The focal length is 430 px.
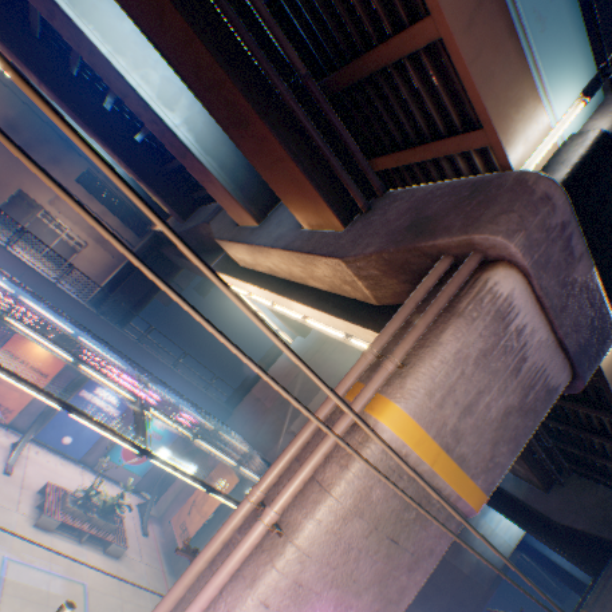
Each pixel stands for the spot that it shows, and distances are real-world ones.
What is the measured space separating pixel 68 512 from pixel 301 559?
57.2ft

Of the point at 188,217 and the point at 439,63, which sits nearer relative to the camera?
the point at 439,63

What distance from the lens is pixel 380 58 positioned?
711 centimetres

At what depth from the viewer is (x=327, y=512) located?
5.60 m

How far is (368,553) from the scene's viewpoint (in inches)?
236

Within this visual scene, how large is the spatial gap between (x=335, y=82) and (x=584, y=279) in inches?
224

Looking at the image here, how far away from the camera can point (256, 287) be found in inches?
595

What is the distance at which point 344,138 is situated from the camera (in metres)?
8.93

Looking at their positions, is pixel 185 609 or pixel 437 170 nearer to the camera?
pixel 185 609

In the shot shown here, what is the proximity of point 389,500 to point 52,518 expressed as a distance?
17.4 m

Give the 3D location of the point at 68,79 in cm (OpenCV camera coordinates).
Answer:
(-1046, -1003, 2128)

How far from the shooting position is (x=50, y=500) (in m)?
18.7

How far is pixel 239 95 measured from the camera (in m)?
8.40

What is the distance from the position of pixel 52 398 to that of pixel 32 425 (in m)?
13.5

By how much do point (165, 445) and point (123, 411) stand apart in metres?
3.32

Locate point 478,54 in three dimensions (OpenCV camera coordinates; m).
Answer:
(2.50, -3.56, 6.20)

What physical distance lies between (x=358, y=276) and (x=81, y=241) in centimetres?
3946

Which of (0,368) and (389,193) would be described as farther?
(0,368)

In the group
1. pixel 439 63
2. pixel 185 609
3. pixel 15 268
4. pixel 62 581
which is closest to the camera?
pixel 185 609

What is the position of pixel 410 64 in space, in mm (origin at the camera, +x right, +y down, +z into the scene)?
(1748, -3898, 7195)

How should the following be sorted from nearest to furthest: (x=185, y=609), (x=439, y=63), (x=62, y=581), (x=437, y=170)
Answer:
(x=185, y=609) < (x=439, y=63) < (x=437, y=170) < (x=62, y=581)

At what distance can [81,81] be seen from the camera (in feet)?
70.5

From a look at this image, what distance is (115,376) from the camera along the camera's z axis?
60.5 ft
